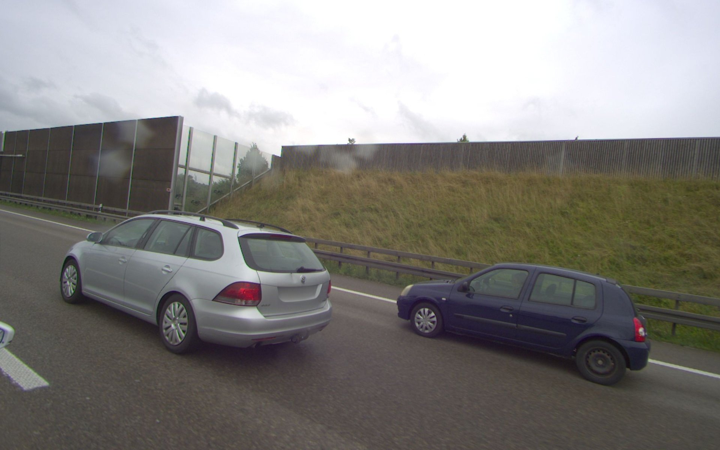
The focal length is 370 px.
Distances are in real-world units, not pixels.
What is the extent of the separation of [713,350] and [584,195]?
1207 centimetres

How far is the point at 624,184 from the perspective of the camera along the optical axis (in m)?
19.0

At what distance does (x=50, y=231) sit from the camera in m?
15.2

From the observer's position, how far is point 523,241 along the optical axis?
17.0 m

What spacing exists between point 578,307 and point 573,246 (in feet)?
41.6

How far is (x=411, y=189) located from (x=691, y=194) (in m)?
13.9

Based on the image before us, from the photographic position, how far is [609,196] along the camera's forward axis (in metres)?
18.7

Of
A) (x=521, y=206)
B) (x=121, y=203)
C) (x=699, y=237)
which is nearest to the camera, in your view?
(x=699, y=237)

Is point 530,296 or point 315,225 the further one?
point 315,225

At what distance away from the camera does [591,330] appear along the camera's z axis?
4941 mm

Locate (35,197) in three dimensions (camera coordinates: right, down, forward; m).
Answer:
(-28.13, -3.10, 31.94)

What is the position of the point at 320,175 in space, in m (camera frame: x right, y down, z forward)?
(-3.22, -4.41, 28.61)

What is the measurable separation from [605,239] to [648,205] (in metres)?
3.25

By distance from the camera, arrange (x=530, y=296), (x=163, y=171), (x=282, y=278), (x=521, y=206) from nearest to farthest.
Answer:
(x=282, y=278) < (x=530, y=296) < (x=521, y=206) < (x=163, y=171)

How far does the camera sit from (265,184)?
29972 millimetres

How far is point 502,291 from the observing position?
561 cm

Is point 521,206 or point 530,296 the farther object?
point 521,206

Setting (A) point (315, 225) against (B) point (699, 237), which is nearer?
(B) point (699, 237)

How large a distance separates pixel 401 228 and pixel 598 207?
970 centimetres

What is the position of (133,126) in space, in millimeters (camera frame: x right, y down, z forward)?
(-15926, -7298, 25860)

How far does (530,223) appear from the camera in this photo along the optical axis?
18.2m

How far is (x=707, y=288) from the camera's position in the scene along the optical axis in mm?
12514

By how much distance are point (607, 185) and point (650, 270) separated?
6.77 m
